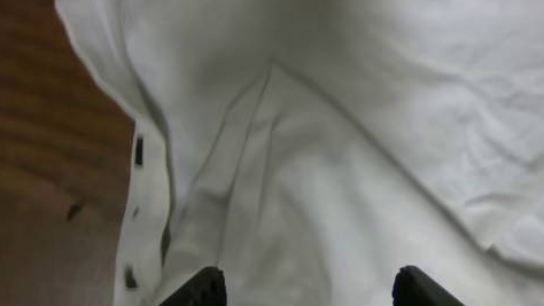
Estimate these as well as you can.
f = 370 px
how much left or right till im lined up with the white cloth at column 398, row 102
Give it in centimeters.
My estimate is 4.8 cm to the right.
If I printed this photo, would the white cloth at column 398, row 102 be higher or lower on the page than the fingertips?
In the photo, the white cloth at column 398, row 102 appears higher than the fingertips.
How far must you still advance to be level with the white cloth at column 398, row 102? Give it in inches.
4.9 in.
